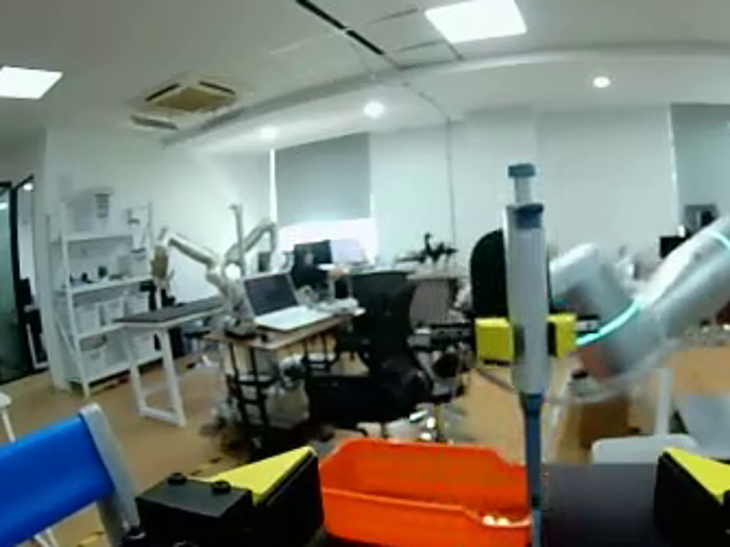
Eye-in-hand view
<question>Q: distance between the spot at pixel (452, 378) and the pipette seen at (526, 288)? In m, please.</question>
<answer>They're about 2.00 meters apart.</answer>
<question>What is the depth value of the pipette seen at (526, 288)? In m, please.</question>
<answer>Roughly 0.27 meters from the viewpoint.</answer>
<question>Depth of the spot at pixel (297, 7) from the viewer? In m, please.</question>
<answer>About 2.57 meters from the camera.</answer>
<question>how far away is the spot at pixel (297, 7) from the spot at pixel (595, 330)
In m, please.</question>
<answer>~2.82 meters</answer>
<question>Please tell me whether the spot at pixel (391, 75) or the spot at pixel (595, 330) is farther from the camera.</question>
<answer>The spot at pixel (391, 75) is further away.</answer>
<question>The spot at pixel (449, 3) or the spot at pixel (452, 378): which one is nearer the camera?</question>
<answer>It looks like the spot at pixel (452, 378) is nearer.</answer>
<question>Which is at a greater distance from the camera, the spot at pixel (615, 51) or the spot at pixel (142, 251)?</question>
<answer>Probably the spot at pixel (142, 251).</answer>
